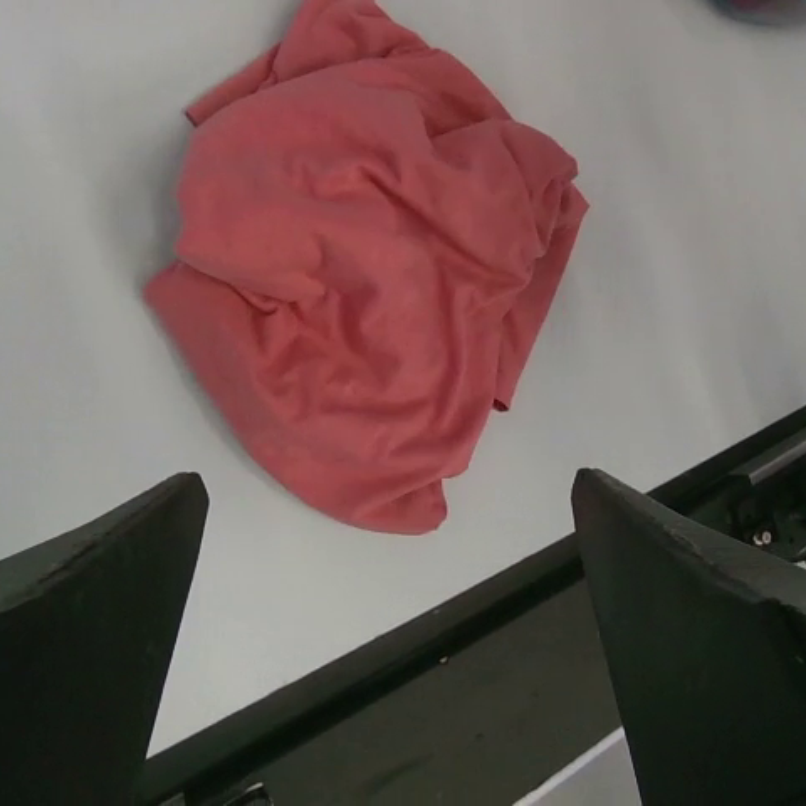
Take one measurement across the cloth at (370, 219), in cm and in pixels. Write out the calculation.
Physical size: about 28.1 cm
Edges: (241, 441), (461, 64)
Size in the image = sqrt((461 - 241)^2 + (441 - 64)^2) = 436 px
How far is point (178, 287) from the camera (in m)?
0.36
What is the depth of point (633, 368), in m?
0.51
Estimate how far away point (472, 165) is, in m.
0.39
